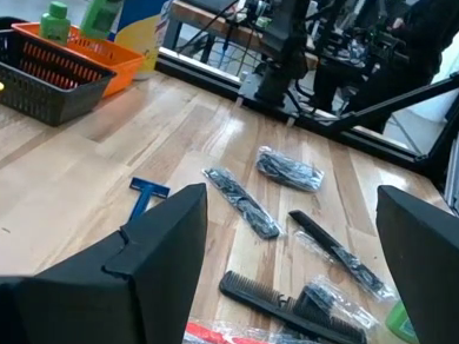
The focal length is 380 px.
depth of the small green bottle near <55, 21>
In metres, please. 0.520 m
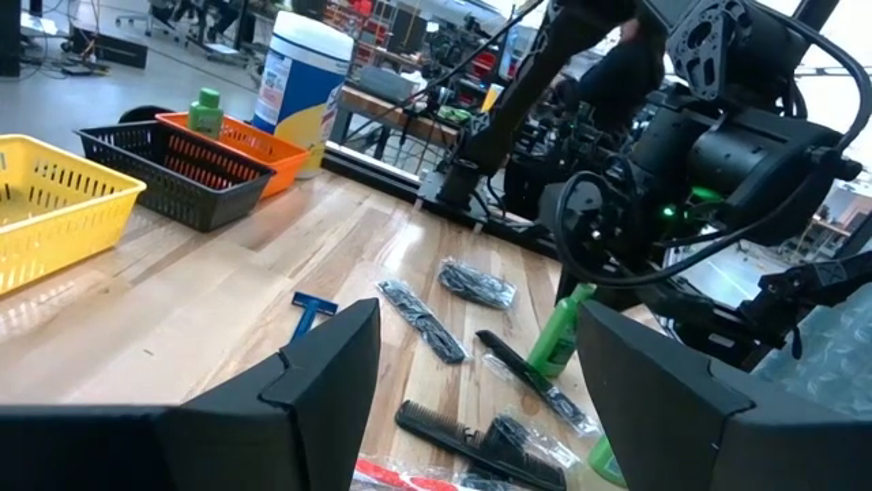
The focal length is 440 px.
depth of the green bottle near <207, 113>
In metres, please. 0.523 m
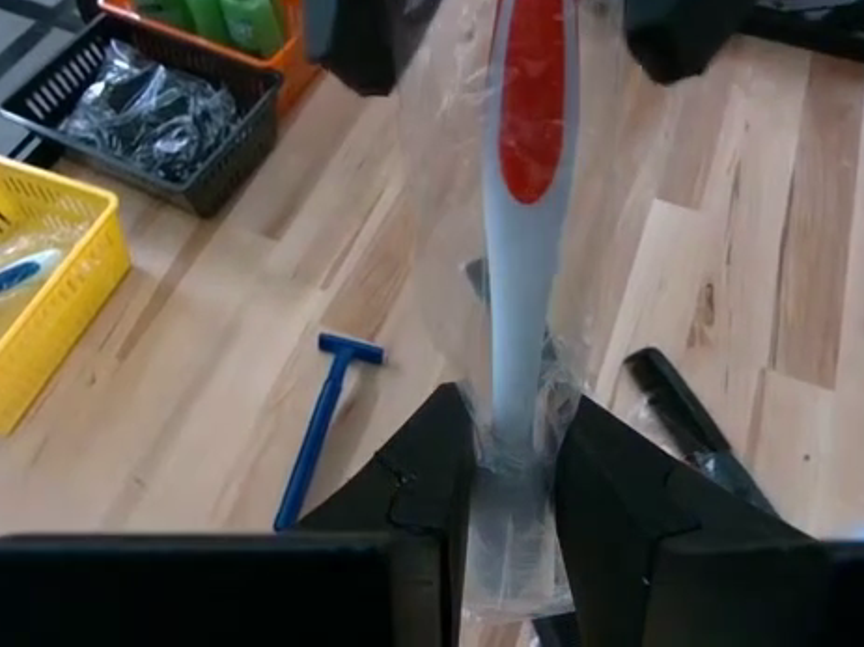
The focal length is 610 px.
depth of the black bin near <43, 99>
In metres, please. 0.404 m
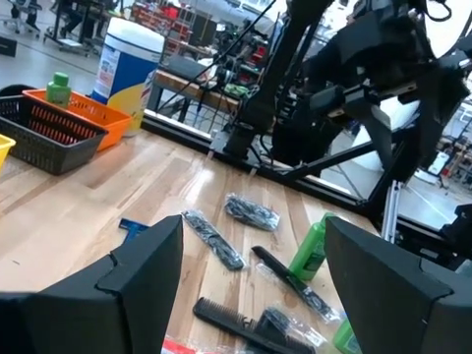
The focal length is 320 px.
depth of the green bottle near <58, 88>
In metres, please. 0.527 m
